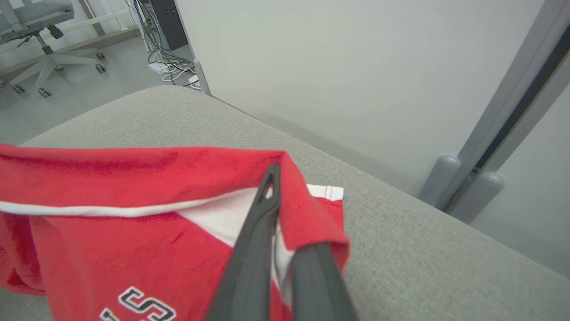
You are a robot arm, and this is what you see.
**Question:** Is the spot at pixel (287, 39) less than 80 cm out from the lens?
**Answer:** Yes.

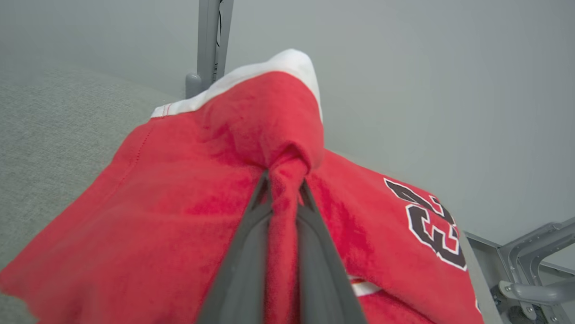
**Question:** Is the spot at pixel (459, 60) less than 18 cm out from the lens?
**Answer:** No.

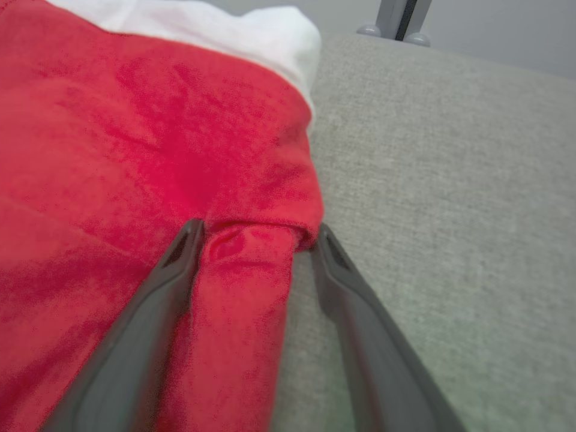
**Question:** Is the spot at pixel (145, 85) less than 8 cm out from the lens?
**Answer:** No.

